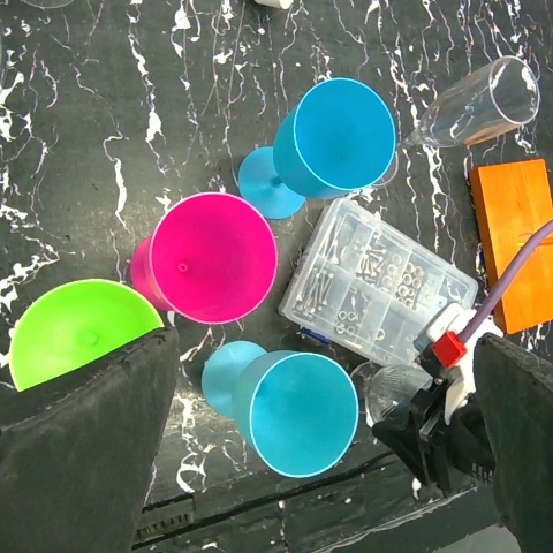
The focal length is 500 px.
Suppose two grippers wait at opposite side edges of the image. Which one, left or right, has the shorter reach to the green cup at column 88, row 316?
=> Left.
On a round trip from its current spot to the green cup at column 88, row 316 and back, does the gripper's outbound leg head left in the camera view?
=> Yes.
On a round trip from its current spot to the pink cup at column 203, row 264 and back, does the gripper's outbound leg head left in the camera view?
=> Yes.
